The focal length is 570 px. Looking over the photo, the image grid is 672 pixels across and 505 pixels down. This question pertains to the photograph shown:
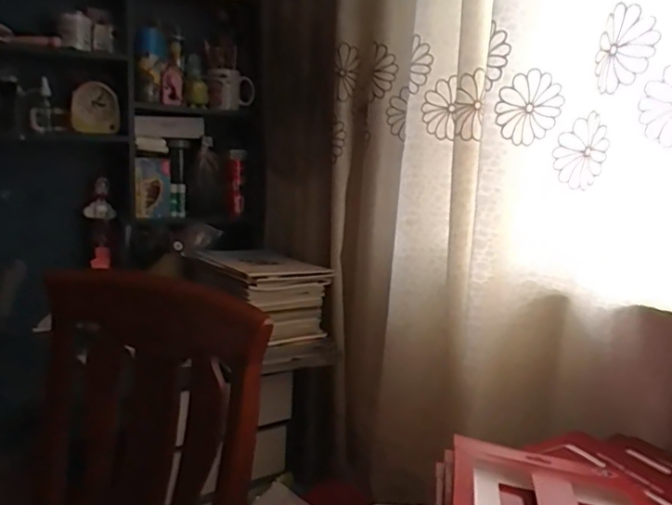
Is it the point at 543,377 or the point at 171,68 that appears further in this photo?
the point at 171,68

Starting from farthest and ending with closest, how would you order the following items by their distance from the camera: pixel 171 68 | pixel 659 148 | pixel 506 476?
pixel 171 68
pixel 659 148
pixel 506 476

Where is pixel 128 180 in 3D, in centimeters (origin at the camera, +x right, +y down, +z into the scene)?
(-47.1, -16.3, 128.9)

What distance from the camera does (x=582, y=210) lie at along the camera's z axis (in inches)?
34.55

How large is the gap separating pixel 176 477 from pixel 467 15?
2.891 ft

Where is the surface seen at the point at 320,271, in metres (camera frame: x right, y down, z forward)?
(-0.034, 0.042, 1.251)

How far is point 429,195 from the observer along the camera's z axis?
1082mm

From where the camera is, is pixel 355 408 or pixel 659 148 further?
pixel 355 408

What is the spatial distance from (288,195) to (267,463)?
2.102ft

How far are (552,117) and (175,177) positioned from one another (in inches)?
34.10

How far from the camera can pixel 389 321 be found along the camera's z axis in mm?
1189

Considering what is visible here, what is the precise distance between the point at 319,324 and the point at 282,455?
1.137 ft

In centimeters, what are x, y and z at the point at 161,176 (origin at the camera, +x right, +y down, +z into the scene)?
(-41.1, -17.8, 133.3)

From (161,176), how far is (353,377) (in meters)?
0.646

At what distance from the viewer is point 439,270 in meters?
1.115

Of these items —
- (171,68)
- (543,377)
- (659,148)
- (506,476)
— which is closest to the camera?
(506,476)

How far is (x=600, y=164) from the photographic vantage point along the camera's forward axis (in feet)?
2.690

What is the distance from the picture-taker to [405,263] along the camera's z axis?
1131mm

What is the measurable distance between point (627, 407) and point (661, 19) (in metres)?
0.532

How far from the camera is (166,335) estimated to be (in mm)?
1039

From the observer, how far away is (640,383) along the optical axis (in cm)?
80.7

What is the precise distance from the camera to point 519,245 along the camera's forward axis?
928mm

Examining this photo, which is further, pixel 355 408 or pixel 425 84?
pixel 355 408
